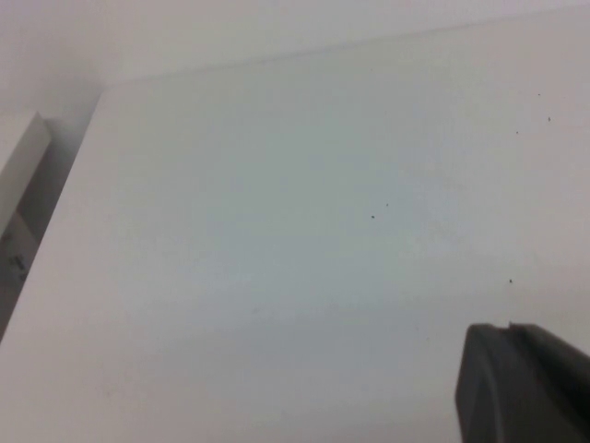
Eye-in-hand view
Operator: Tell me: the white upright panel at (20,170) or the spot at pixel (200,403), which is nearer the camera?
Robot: spot at pixel (200,403)
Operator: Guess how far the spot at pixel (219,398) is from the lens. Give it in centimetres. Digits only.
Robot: 27.2
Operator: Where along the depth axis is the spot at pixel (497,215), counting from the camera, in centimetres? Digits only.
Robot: 33.2
